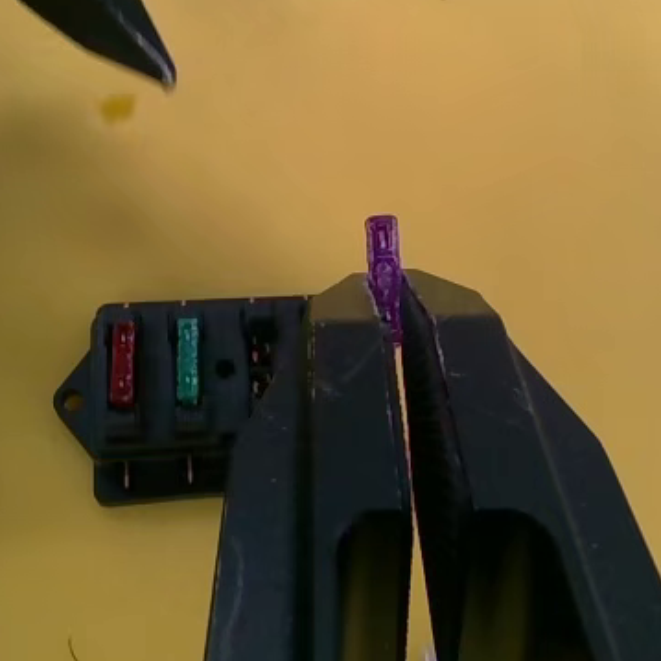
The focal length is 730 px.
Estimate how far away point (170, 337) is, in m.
0.18
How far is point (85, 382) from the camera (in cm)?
18.8
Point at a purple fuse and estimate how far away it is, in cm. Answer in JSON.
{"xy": [385, 277], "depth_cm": 9.5}
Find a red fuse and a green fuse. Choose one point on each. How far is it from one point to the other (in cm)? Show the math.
Red fuse: pixel (124, 334), depth ≈ 17.2 cm
Green fuse: pixel (185, 328), depth ≈ 17.6 cm
Offset in the image plane ≈ 1.4 cm
Depth offset = 17.6 - 17.2 = 0.4 cm
Straight-line distance = sqrt(offset in the image plane^2 + depth offset^2) = sqrt(1.4^2 + 0.4^2) = 1.5 cm
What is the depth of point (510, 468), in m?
0.06
